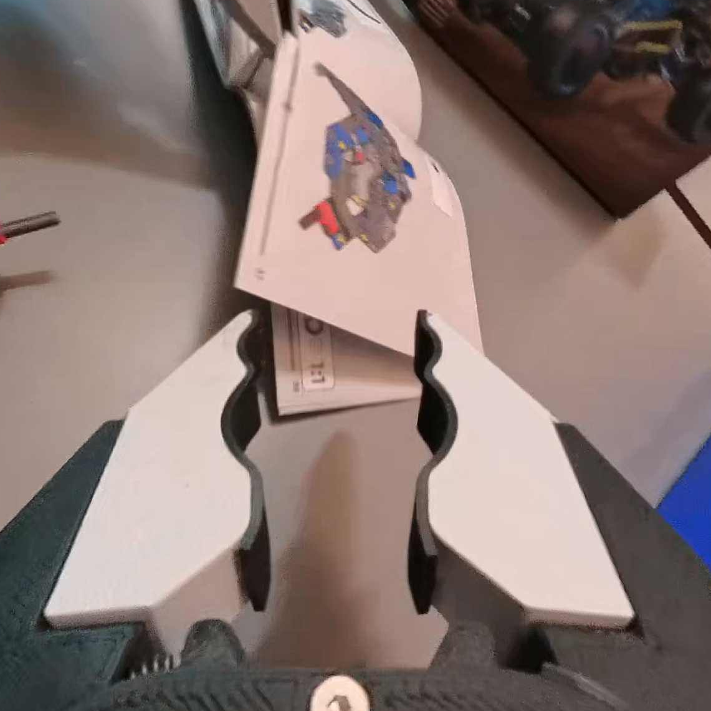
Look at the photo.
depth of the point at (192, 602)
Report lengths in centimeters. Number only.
6.5
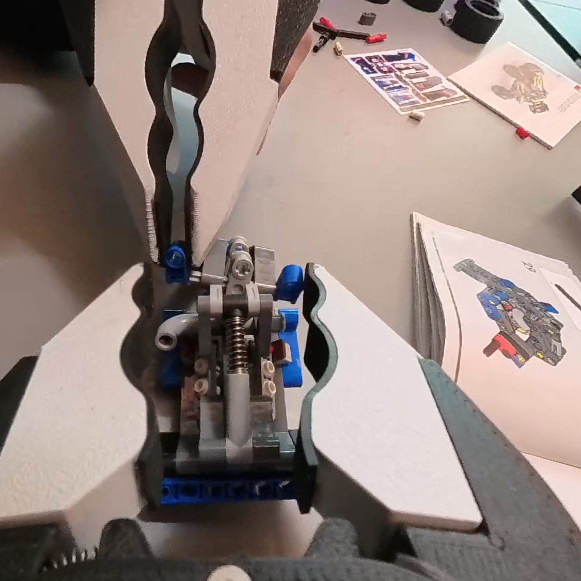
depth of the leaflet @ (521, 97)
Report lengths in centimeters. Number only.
41.4
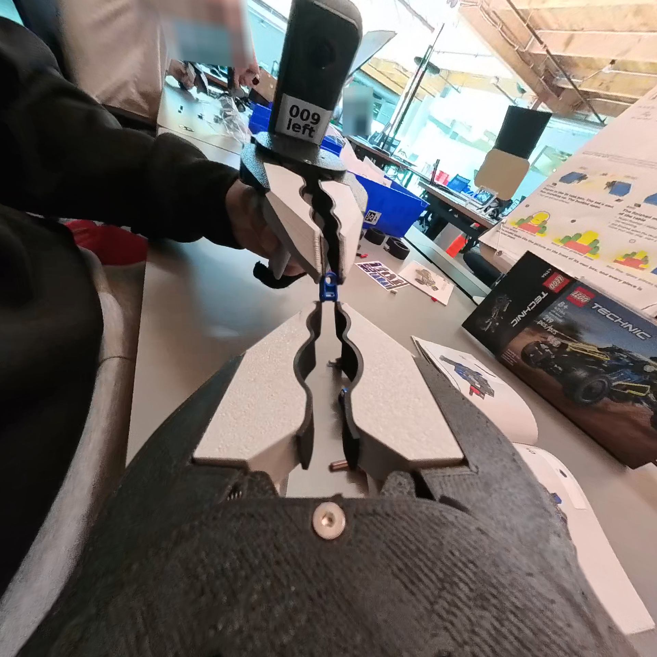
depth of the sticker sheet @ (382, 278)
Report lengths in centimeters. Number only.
47.7
